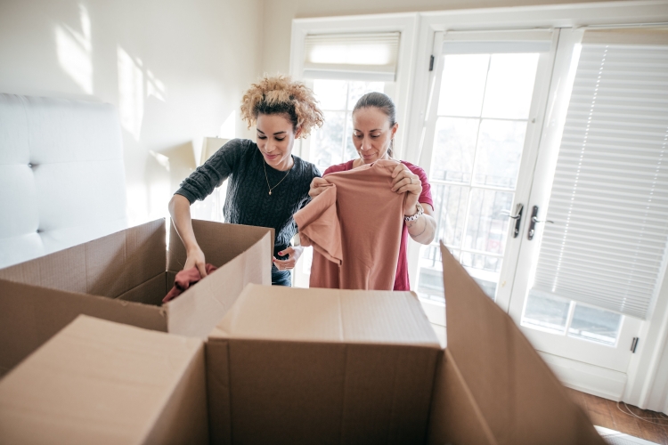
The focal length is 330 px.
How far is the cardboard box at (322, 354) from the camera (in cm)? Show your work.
Edge pixels: (205, 364), (437, 364)
Physical size ~ 32.5 cm
Size in the image = 437 - 205 = 232 px
Depth = focal length * physical size / size in the image = 330 * 32.5 / 232 = 46.2 cm
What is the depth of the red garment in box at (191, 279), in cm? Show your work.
Edge pixels: (162, 303), (214, 266)
Physical size ~ 12.0 cm
Size in the image = sqrt((214 - 162)**2 + (303 - 266)**2) = 64 px
Depth = focal length * physical size / size in the image = 330 * 12.0 / 64 = 61.9 cm
